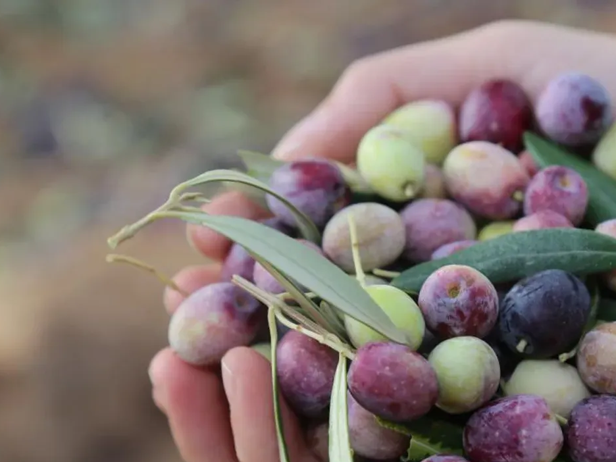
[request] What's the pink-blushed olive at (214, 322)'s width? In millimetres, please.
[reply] 16
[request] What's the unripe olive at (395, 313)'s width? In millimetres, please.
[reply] 16
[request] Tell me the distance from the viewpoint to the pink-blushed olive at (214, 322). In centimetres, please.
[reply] 29.3
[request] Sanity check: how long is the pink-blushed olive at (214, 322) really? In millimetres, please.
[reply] 23
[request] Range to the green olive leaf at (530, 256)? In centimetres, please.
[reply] 28.2
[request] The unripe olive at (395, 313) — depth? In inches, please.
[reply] 10.4
